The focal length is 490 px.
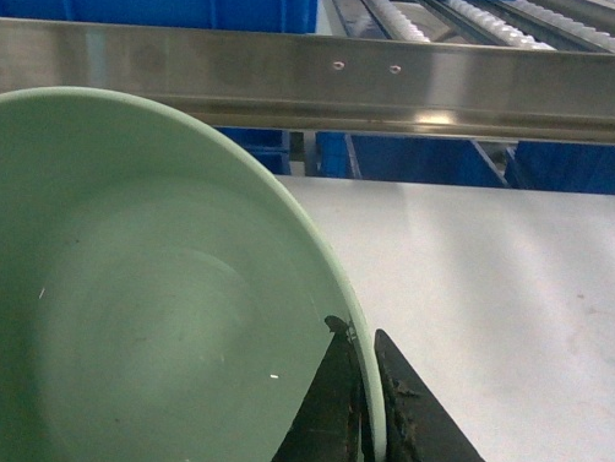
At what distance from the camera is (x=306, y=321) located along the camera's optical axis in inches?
4.48

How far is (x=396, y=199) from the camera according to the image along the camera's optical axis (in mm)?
594

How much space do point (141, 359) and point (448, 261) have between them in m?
0.438

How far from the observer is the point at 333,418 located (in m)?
0.072

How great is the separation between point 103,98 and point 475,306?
453 mm

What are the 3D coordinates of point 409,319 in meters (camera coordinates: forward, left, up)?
(0.459, -0.096, -0.083)

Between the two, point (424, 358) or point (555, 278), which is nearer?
point (424, 358)

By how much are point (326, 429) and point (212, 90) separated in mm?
471

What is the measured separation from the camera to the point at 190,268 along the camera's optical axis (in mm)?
125

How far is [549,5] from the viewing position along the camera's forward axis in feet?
3.033

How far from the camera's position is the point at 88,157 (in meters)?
0.106

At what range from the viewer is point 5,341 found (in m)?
0.127

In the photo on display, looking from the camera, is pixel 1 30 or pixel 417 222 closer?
pixel 1 30

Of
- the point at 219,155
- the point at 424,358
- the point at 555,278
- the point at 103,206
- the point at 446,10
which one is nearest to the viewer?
the point at 219,155

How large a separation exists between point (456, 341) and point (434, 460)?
402mm

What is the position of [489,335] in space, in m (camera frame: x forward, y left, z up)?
(0.451, -0.169, -0.097)

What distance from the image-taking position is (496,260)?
527 millimetres

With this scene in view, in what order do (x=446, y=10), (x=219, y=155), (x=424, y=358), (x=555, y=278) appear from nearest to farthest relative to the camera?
(x=219, y=155)
(x=424, y=358)
(x=555, y=278)
(x=446, y=10)

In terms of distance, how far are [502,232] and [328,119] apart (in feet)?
0.783

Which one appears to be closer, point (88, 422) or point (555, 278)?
point (88, 422)

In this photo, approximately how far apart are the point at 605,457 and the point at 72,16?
0.595 metres

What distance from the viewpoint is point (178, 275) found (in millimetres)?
126

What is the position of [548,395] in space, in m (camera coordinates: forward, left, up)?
(0.408, -0.203, -0.138)
